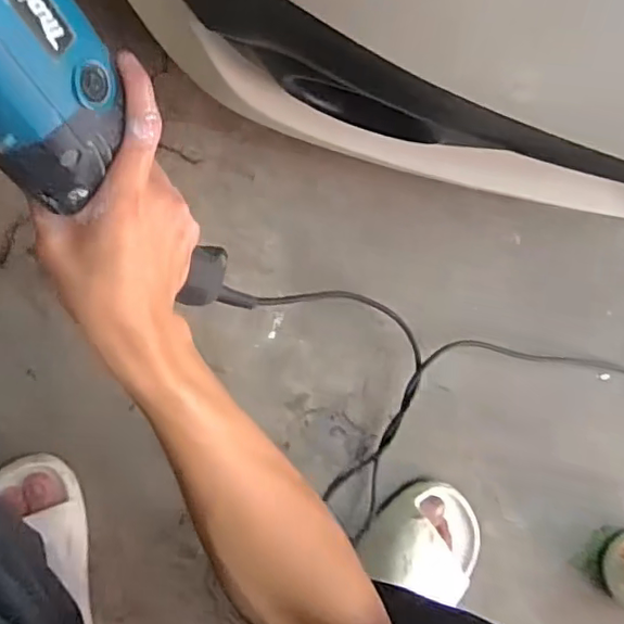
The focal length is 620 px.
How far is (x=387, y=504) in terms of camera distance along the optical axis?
30.85 inches

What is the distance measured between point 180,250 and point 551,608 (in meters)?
0.741

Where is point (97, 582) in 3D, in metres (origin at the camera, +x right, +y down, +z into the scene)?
(-0.241, 0.291, 0.714)

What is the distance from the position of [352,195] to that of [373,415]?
0.846ft

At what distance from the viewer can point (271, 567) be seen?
0.385 m

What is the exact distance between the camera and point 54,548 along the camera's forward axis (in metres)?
0.621

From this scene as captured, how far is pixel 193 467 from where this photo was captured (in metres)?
0.375

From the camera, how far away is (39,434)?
682 mm

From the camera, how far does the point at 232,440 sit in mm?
381

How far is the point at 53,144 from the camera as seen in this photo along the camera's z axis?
0.289m

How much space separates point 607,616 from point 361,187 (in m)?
0.604

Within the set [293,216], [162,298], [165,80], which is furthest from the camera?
[293,216]

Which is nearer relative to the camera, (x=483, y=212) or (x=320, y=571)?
(x=320, y=571)

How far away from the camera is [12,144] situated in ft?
0.928

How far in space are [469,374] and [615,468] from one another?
0.240 m

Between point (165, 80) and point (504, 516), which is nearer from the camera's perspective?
point (165, 80)

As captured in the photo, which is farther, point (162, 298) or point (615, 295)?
point (615, 295)

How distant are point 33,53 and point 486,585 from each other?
81.3 centimetres

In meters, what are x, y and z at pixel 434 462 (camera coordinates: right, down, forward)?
(0.136, 0.168, 0.812)

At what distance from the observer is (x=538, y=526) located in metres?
0.879

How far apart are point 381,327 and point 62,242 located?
49.3cm

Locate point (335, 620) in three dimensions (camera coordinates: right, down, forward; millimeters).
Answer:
(8, 163, 380)

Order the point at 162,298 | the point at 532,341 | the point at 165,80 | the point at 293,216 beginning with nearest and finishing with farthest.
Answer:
the point at 162,298, the point at 165,80, the point at 293,216, the point at 532,341
